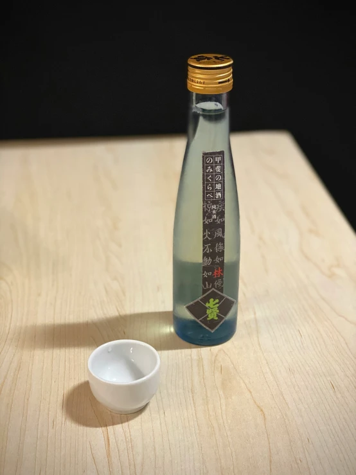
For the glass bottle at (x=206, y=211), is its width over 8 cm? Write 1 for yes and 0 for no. 0
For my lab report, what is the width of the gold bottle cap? 2.9 cm
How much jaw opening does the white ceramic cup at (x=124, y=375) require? 5.1 cm
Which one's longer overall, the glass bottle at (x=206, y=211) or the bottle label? The glass bottle
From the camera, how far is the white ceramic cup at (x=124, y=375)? 62.8 cm
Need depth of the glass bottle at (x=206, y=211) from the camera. 62.7 cm
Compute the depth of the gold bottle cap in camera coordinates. 57.8 cm
